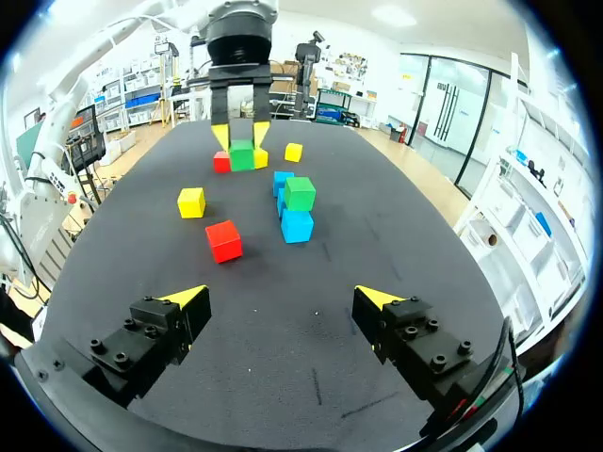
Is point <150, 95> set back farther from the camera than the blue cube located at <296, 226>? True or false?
True.

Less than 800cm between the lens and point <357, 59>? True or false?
True.

